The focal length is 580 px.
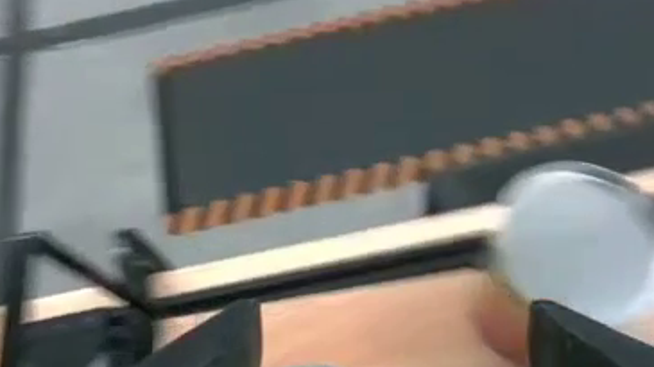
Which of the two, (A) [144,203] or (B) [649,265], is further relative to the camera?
(A) [144,203]

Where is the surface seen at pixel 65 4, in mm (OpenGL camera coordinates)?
(-728, 497, -1670)

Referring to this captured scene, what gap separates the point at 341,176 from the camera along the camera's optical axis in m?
1.341

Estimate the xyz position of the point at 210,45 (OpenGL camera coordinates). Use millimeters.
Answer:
(-304, 359, -1558)

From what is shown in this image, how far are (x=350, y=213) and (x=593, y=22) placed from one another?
30.79 inches

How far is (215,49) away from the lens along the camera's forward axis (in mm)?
1554

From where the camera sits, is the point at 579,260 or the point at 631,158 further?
the point at 631,158

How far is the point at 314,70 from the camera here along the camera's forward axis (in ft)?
4.856

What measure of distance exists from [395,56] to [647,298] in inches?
51.18

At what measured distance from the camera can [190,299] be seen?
36.4 centimetres

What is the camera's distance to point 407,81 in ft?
4.701

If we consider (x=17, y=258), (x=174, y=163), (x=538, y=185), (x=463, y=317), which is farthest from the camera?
(x=174, y=163)

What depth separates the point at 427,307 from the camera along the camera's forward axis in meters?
0.317

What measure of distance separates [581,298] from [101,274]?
214 millimetres

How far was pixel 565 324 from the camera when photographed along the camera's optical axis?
0.090 metres

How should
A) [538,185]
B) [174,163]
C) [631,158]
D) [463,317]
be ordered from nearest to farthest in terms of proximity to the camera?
1. [538,185]
2. [463,317]
3. [631,158]
4. [174,163]

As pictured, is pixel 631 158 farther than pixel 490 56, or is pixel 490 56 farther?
pixel 490 56

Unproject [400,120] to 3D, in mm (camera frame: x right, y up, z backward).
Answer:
(175, 146, -1387)

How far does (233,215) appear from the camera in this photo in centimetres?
133.2

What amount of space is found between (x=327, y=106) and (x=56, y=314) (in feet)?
3.593

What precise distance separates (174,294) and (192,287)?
0.012 m

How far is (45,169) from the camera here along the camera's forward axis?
4.762ft

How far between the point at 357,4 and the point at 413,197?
57.9 cm
